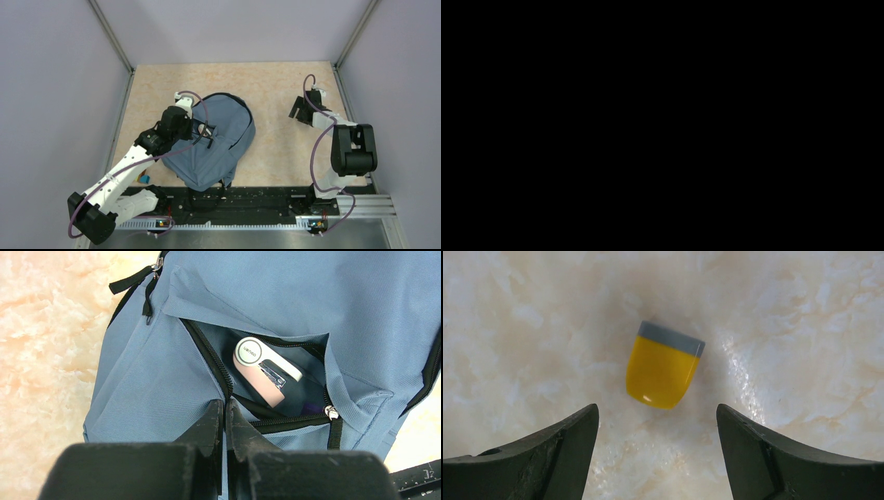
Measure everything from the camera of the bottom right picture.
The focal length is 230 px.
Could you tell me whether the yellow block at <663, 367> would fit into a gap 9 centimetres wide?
Yes.
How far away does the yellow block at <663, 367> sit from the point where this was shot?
Approximately 14.4 centimetres.
